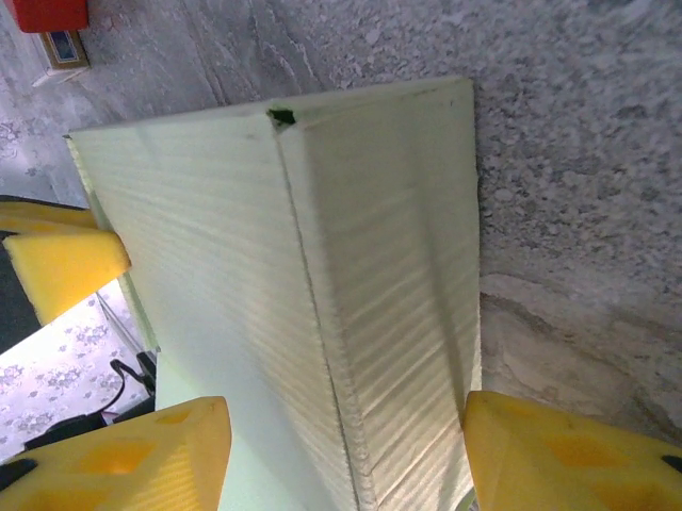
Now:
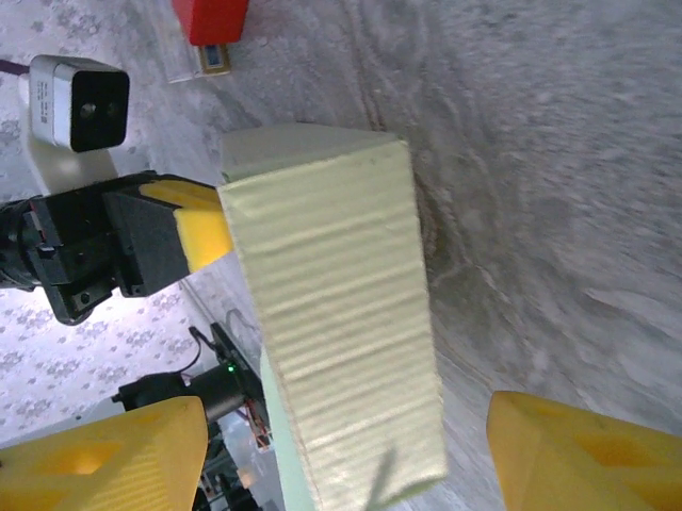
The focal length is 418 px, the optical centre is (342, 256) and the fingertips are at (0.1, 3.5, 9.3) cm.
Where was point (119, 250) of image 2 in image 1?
out of view
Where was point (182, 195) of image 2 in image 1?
[17, 219]
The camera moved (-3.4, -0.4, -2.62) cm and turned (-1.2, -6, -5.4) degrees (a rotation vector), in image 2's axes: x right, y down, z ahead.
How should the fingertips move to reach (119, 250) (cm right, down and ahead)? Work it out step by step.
In image 1: out of view, so can't triangulate
Depth ≈ 23.2 cm
Right of the camera = (x - centre x) · depth / focal length = (119 - 342) · 23.2 / 418 = -12.4 cm
Down from the camera = (y - centre y) · depth / focal length = (250 - 256) · 23.2 / 418 = -0.3 cm
From the fingertips = (right, down, depth) - fingertips = (-12.4, -0.3, 23.2) - (0.1, 3.5, 9.3) = (-12.5, -3.8, 13.9) cm
Would the fingertips close on that exact spot? no
